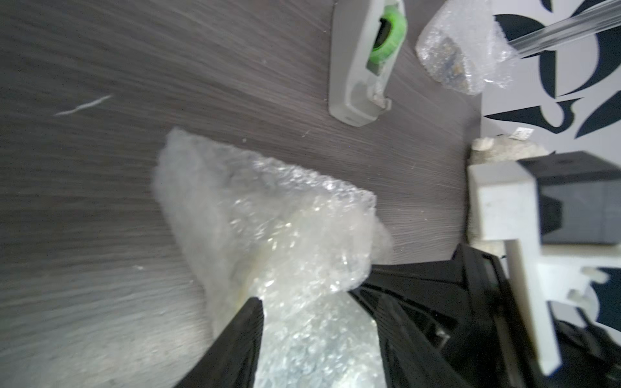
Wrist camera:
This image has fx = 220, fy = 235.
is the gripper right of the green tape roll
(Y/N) N.
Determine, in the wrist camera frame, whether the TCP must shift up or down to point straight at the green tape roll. Up, toward the green tape roll.
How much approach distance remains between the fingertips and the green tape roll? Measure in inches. Estimated 6.6 inches.
